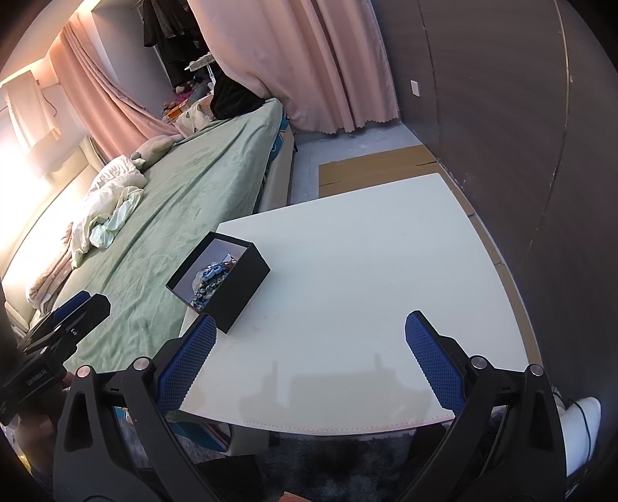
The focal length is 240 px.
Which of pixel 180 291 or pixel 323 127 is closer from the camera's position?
pixel 180 291

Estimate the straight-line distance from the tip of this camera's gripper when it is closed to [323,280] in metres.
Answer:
0.182

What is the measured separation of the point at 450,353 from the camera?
7.0cm

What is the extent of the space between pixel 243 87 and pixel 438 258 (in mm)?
1583

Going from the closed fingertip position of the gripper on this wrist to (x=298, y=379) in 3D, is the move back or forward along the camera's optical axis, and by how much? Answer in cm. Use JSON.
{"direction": "forward", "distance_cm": 10.0}

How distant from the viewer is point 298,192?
132.1cm

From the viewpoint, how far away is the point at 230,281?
0.942ft

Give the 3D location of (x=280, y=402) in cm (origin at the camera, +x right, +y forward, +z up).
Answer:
(-3.1, 21.4, -16.6)

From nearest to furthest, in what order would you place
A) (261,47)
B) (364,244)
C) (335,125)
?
(364,244) → (261,47) → (335,125)

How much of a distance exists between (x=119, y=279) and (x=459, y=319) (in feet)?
2.445

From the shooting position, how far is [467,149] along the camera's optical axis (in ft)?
2.444

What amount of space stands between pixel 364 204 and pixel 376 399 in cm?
29.4

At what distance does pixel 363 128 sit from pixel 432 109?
0.803m

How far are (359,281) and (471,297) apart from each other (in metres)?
0.141

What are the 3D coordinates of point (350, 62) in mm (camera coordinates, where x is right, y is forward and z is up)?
(269, 1199, 1218)

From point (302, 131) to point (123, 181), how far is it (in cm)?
131.5

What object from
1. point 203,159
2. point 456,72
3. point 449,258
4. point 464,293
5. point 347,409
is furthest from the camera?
point 203,159

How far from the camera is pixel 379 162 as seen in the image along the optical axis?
1.275 m

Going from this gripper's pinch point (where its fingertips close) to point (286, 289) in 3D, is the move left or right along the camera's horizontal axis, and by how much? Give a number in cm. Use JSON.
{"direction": "left", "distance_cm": 3.3}

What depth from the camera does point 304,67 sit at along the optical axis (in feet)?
4.105

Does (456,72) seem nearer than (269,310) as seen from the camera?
No

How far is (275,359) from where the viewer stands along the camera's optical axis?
25.3 centimetres

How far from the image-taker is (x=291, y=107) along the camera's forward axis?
1.510 meters

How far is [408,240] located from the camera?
0.305 meters

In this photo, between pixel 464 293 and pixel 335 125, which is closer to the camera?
pixel 464 293

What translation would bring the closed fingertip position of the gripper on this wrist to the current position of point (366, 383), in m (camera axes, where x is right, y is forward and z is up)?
(0.055, 0.075, -0.099)

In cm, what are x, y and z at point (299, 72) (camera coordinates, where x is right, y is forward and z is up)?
(-7.0, 129.1, 118.8)
